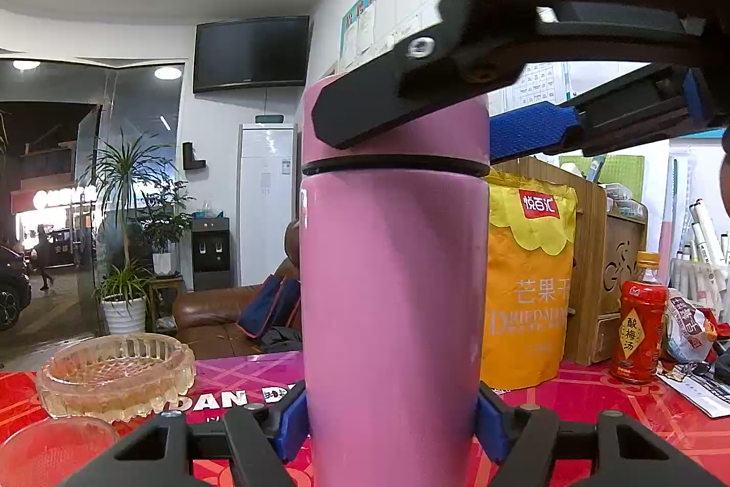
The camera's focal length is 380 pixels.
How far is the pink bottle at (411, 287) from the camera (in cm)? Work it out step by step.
True span ≈ 5.2 cm
Opposite edges: (303, 285), (484, 289)
Apparent span = sqrt((484 - 303)^2 + (289 - 285)^2) = 181 px
Depth = focal length * true span / apparent span = 380 * 5.2 / 181 = 10.9 cm
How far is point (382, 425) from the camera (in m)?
0.10
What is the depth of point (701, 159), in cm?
56.1
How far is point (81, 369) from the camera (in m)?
0.36
